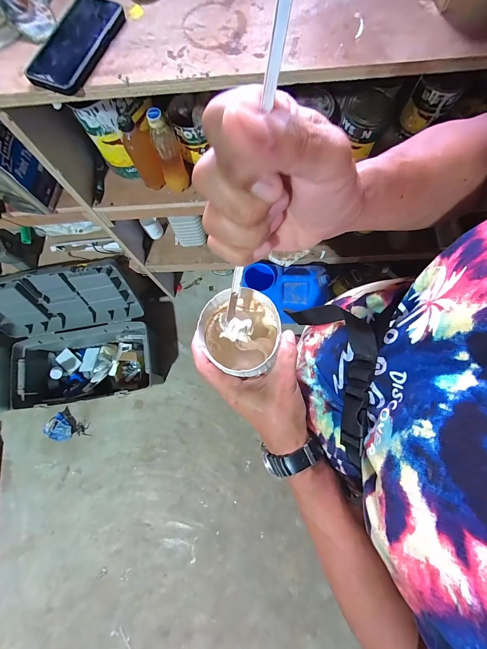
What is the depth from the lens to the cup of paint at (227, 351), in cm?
32.2
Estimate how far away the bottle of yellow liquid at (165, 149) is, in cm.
63.5
